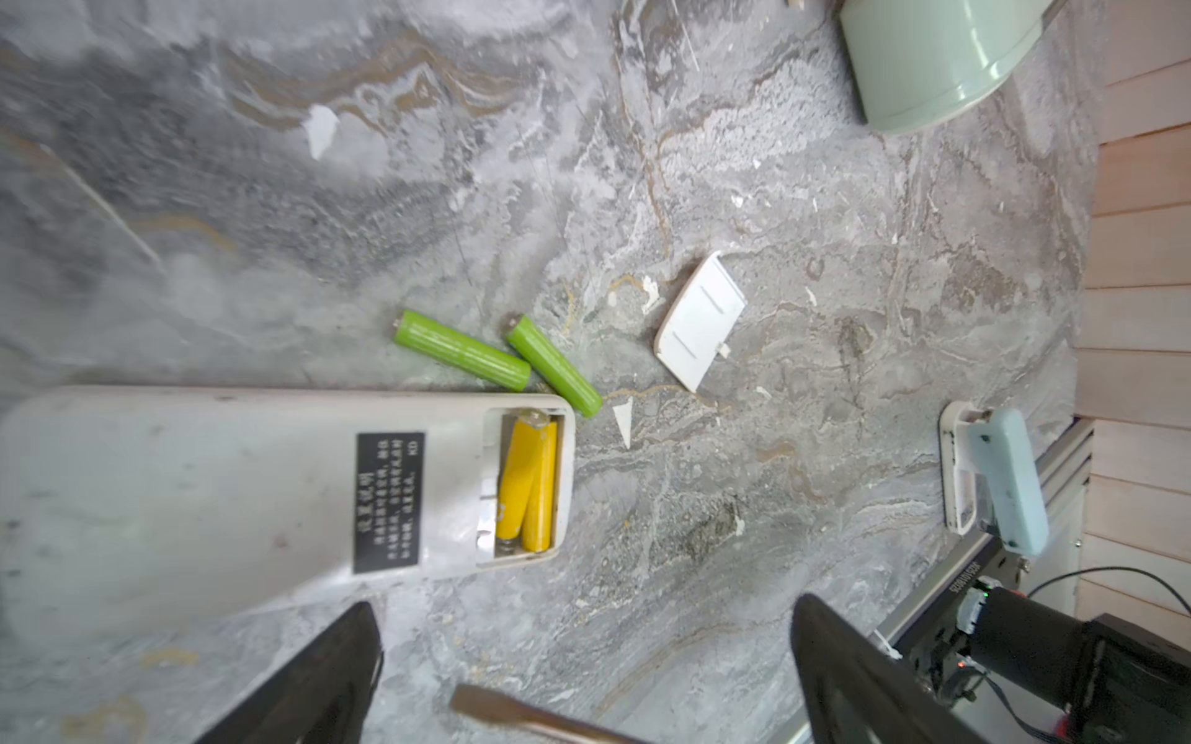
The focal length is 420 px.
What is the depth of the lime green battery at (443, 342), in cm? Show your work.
True size ≈ 4.4 cm
Edges: (395, 323), (529, 377)
Size in pixels = √((529 - 395)² + (377 - 323)²) = 144 px
Depth = focal length × true size / size in pixels = 420 × 4.4 / 144 = 12.8 cm
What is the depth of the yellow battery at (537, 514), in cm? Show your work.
True size ≈ 3.7 cm
Edges: (535, 552), (543, 445)
Size in pixels = √((543 - 535)² + (552 - 445)²) = 107 px
Depth = focal length × true size / size in pixels = 420 × 3.7 / 107 = 14.5 cm
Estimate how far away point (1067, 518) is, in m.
0.473
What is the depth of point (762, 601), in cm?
23.2
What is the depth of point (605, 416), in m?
0.168
